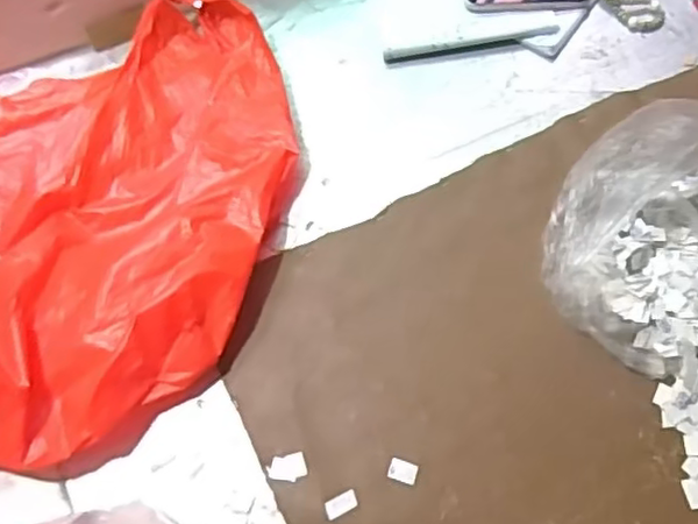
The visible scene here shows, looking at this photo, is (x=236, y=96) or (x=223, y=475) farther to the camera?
(x=236, y=96)

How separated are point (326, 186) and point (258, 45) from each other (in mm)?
179

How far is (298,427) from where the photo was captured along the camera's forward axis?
0.685 metres

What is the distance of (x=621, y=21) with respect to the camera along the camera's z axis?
0.808m

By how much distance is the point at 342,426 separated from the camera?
0.681 m

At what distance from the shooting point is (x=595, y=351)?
663mm

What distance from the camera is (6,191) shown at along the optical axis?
2.551 ft

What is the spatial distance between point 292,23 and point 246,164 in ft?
0.685

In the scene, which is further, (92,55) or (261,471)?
(92,55)

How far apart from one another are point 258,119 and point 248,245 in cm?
15.5

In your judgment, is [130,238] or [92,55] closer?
[130,238]

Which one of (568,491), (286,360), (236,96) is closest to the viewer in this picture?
(568,491)

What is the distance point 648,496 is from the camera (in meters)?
0.622

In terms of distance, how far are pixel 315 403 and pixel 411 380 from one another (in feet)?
0.296

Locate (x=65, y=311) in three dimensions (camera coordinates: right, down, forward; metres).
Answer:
(-0.243, 0.042, 0.708)

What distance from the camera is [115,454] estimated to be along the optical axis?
702 mm

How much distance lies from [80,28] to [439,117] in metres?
0.404

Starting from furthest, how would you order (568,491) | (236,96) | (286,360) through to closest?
(236,96) → (286,360) → (568,491)

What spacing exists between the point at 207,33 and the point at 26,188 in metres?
0.249

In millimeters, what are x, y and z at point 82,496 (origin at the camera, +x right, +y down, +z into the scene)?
(-219, 199, 686)

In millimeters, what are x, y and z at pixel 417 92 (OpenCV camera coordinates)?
(80, -194, 806)

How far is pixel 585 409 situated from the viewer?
0.656 m

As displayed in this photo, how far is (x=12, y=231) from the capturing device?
0.771 m
